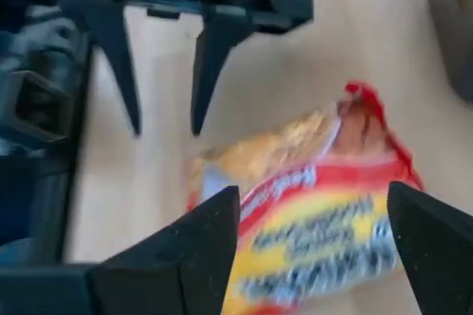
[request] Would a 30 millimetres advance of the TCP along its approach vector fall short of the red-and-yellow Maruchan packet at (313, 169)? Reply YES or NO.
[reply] YES
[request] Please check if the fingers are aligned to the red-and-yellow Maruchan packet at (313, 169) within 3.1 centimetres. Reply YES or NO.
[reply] YES
